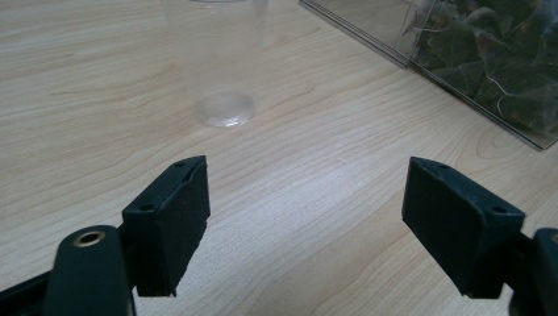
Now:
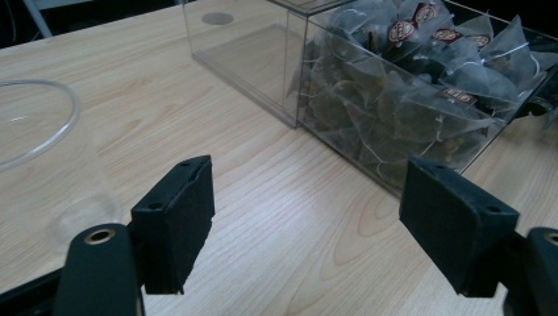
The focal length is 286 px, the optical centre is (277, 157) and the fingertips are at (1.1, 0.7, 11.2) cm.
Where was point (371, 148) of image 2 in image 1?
[497, 80]
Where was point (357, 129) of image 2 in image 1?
[483, 62]
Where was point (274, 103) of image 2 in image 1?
[384, 45]
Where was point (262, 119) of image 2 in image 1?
[370, 57]
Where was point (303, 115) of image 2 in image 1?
[416, 55]
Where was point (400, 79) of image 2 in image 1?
out of view
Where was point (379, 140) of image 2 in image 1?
[510, 70]
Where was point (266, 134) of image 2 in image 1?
[375, 70]
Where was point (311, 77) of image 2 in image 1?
[441, 9]
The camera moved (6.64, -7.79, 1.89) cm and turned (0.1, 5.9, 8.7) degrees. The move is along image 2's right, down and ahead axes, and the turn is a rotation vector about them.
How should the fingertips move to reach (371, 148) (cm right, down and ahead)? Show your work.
Match in image 1: (497, 80)
Lens distortion: small
Without the rotation = (497, 80) rotated by (-0.1, -5.9, -8.7) degrees = (441, 58)
Parallax in y = 58 - 148 = -90 px
Pixels from centre = 58 - 157 = -99 px
Depth = (focal length * move down - pixels from centre * move ahead) / parallax = (286 * (-7.79) - (-99) * 1.89) / (-90) = (-2227.94 - (-187.11)) / (-90) = -2040.83 / (-90) = 22.7 cm
Right of the camera = (x - centre x) * depth / focal length = (371 - 277) * 22.7 / 286 = 7.5 cm
Down from the camera = (y - centre y) * depth / focal length = (148 - 157) * 22.7 / 286 = -0.7 cm
From the fingertips = (right, down, depth) - fingertips = (7.5, -0.7, 22.7) - (1.1, 0.7, 11.2) = (6.4, -1.4, 11.5) cm
Is that point where the fingertips would close? no
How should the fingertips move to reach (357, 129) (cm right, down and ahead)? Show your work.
Match in image 1: (483, 62)
Lens distortion: small
Without the rotation = (483, 62) rotated by (-0.1, -5.9, -8.7) degrees = (426, 42)
Parallax in y = 42 - 129 = -87 px
Pixels from centre = 42 - 157 = -115 px
Depth = (focal length * move down - pixels from centre * move ahead) / parallax = (286 * (-7.79) - (-115) * 1.89) / (-87) = (-2227.94 - (-217.35)) / (-87) = -2010.59 / (-87) = 23.1 cm
Right of the camera = (x - centre x) * depth / focal length = (357 - 277) * 23.1 / 286 = 6.5 cm
Down from the camera = (y - centre y) * depth / focal length = (129 - 157) * 23.1 / 286 = -2.3 cm
From the fingertips = (right, down, depth) - fingertips = (6.5, -2.3, 23.1) - (1.1, 0.7, 11.2) = (5.4, -3.0, 11.9) cm
Is that point where the fingertips would close? no
